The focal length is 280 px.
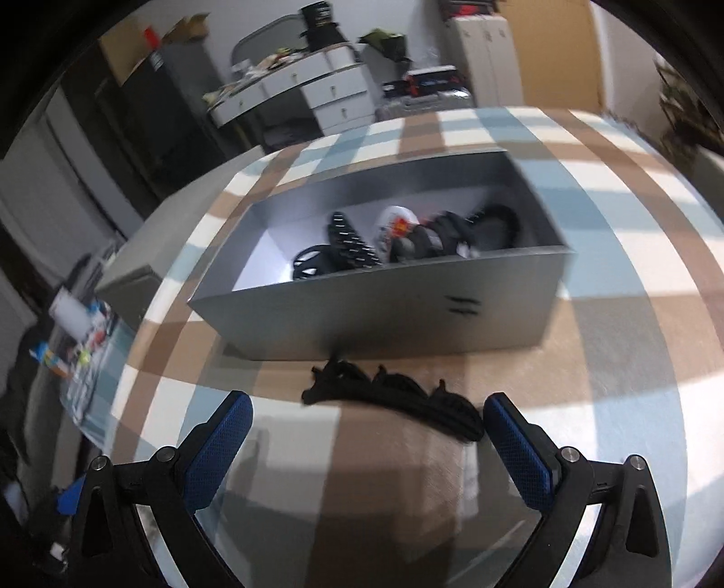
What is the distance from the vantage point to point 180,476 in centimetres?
5.4

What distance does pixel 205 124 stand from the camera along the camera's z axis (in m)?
1.245

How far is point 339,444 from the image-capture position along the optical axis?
0.125 m

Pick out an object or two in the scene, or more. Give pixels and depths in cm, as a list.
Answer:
- box (385, 308): 11.1 cm

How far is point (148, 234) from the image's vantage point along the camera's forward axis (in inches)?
15.72

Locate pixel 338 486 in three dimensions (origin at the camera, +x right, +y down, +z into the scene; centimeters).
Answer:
(-1.5, 8.1, 11.2)

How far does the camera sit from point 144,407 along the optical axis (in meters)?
0.186

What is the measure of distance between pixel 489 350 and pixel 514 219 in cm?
7.4

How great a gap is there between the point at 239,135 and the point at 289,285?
2016 mm

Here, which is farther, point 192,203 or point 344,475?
point 192,203

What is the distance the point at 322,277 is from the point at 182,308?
9.57 inches

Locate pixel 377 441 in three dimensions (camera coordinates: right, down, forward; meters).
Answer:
(0.004, 0.060, 0.121)

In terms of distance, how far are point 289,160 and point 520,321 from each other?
480mm

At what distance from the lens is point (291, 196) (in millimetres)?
176

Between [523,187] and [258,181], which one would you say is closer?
[523,187]

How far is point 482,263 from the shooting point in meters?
0.086

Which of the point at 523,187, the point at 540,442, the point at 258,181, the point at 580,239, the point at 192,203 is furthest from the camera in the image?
the point at 258,181

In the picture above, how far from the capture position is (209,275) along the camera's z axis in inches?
5.71
